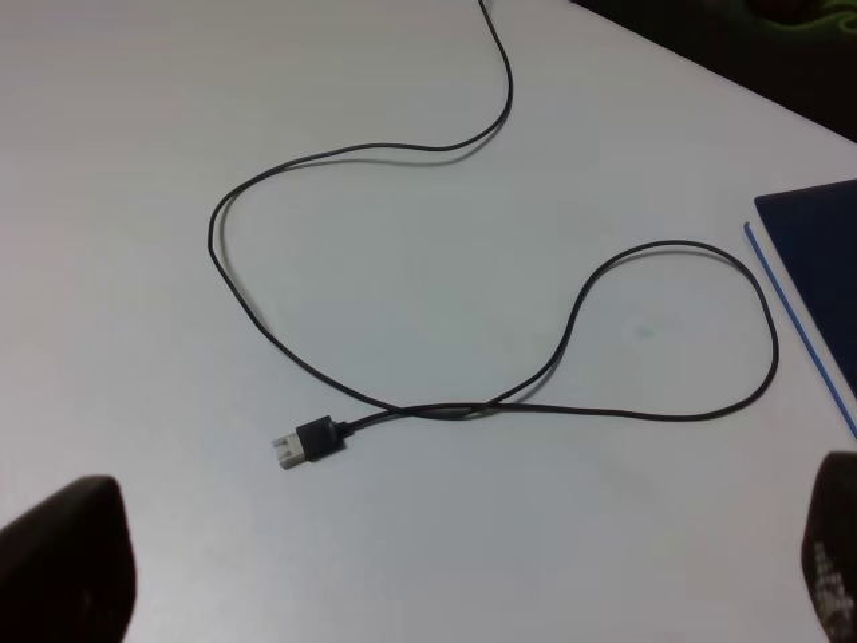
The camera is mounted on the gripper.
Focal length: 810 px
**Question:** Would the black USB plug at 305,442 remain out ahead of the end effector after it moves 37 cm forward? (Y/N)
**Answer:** N

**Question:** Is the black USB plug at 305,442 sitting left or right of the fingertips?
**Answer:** left

